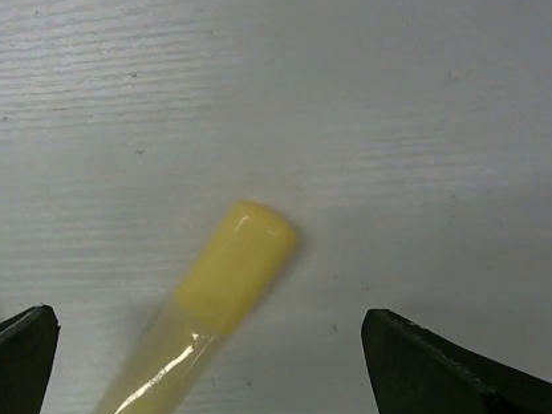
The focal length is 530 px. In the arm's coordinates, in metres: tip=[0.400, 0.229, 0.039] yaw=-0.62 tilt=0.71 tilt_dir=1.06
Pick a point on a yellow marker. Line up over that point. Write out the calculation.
Yellow marker: at (186, 343)
Where the gripper would land: (213, 303)
Offset right in the image ~ -0.010 m
Offset up in the image ~ -0.014 m
Image right, in the arm's axes = (cos(yaw), sin(yaw)) = (cos(-0.62), sin(-0.62)) = (0.814, -0.581)
Image up, in the arm's axes = (-sin(yaw), cos(yaw)) = (0.581, 0.814)
Move = offset right * image right + offset up * image up = -0.010 * (0.814, -0.581) + (-0.014) * (0.581, 0.814) = (-0.016, -0.006) m
Goal = tip + move = (0.400, 0.229) + (-0.016, -0.006) = (0.384, 0.223) m
Distance to move = sqrt((-0.016)**2 + (-0.006)**2) = 0.017 m
Already lined up (within 0.02 m)? 0.017 < 0.02, so yes
